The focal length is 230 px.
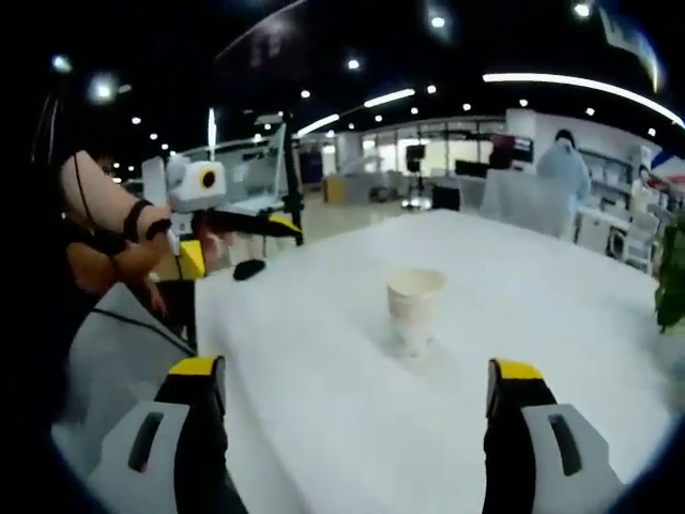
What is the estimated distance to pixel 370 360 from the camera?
0.932 feet

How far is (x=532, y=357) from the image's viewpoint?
0.766 ft

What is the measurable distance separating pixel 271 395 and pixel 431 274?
0.248 m

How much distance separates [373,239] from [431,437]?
2.092 feet

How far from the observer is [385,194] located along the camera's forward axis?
208.26 inches

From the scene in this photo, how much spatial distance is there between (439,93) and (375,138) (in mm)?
2187

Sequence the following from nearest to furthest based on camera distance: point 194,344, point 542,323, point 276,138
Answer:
1. point 542,323
2. point 194,344
3. point 276,138

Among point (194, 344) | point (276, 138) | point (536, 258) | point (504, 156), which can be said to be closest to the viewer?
point (194, 344)

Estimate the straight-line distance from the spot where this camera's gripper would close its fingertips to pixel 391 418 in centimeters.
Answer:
13.7

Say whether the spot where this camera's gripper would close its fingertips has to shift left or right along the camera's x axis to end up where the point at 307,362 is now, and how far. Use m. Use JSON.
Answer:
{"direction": "left", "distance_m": 0.075}

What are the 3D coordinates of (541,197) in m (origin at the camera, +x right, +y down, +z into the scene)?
(0.851, -0.288, 0.749)

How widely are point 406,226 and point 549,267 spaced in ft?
1.849

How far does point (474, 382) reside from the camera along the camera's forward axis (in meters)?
0.224

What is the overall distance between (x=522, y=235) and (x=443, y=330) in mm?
732

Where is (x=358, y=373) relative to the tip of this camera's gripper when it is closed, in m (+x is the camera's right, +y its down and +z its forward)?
(-0.007, 0.088, 0.138)

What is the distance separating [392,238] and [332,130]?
5682mm

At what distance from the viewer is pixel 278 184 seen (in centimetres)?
60.7

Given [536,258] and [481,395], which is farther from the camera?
[536,258]

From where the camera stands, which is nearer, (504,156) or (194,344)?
(194,344)

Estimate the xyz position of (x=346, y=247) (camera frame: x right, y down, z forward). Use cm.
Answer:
(-2.5, -3.9, 69.5)

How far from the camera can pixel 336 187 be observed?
5.215m

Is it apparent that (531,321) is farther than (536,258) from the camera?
No

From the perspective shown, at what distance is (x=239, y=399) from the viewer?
21.7cm

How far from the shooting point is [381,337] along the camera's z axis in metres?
0.324

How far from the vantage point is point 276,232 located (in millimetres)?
297

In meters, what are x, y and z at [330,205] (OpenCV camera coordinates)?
(-0.599, -1.370, 5.472)

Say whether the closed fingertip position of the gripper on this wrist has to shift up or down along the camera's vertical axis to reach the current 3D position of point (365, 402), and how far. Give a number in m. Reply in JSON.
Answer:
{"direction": "down", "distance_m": 0.105}
